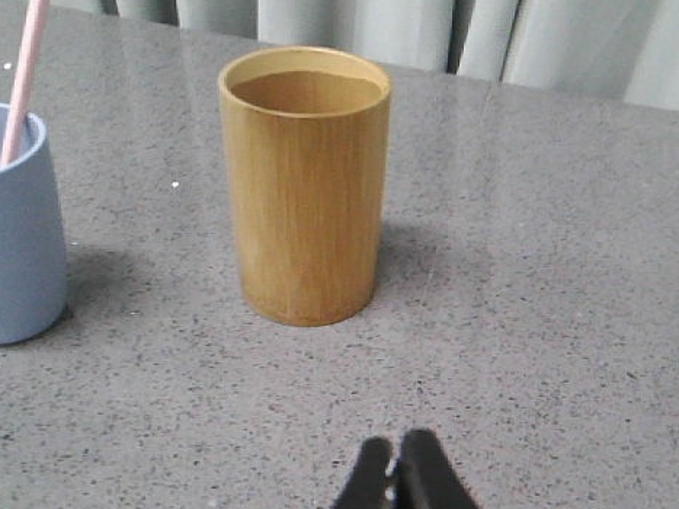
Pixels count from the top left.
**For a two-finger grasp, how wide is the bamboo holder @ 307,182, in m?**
~0.076 meters.

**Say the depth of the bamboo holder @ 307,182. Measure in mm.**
~335 millimeters.

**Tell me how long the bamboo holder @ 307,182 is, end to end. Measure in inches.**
~5.8 inches.

